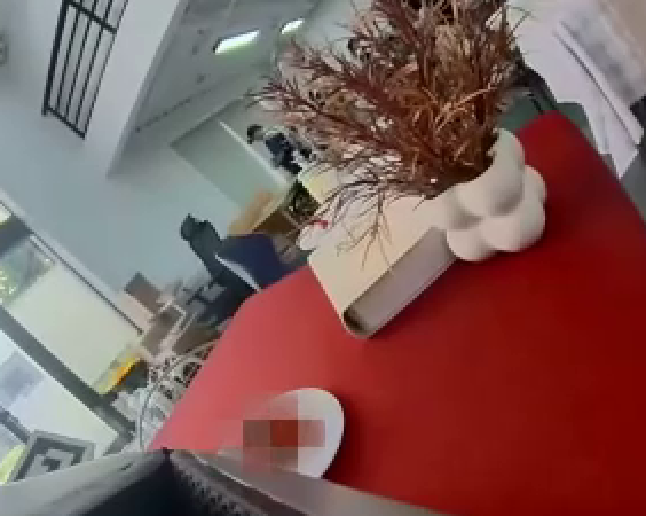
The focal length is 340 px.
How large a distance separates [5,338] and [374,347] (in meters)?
3.613

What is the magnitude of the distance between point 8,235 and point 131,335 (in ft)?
5.929

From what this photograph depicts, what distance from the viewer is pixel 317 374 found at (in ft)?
1.277

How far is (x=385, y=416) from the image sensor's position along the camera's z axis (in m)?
0.280

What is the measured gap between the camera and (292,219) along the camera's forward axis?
167.95 inches

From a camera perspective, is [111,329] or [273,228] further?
[273,228]

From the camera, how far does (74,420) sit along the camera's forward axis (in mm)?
2494

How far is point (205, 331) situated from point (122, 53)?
2.776m

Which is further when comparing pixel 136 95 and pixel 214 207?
pixel 214 207

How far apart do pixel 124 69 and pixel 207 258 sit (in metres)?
2.083

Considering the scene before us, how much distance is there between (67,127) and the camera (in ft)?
11.191

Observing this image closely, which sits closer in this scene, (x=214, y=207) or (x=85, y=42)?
(x=85, y=42)

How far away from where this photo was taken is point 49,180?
2.998 metres

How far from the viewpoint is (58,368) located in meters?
2.559

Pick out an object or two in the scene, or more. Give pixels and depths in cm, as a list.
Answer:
- plate [303, 432]: 31.1 cm

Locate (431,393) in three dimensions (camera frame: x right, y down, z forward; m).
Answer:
(0.087, 0.099, 0.269)

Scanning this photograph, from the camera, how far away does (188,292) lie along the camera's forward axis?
10.162ft

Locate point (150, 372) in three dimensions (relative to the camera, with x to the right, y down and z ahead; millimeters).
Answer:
(-1542, 1082, 2824)
